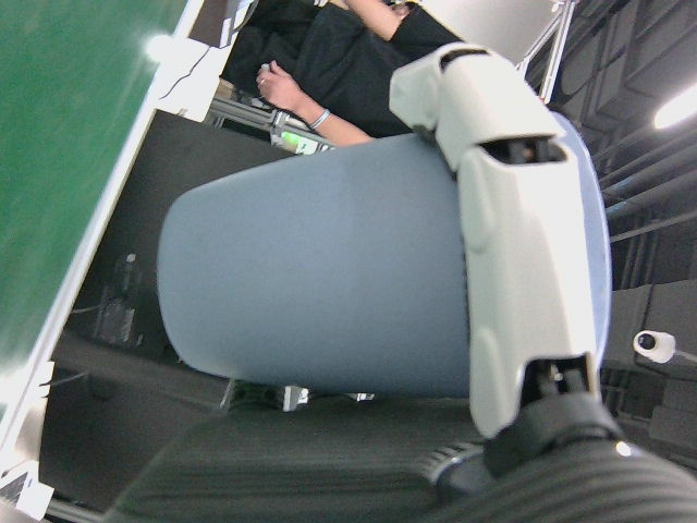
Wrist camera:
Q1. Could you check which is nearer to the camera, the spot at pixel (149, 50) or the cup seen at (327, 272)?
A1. cup seen at (327, 272)

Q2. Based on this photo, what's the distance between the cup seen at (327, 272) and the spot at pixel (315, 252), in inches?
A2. 0.2

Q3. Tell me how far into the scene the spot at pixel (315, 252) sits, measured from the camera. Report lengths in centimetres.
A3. 11.3

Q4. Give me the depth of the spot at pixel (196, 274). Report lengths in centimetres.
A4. 13.1

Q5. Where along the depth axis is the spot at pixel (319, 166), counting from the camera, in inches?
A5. 4.8

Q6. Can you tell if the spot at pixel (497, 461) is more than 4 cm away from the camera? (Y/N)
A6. Y.

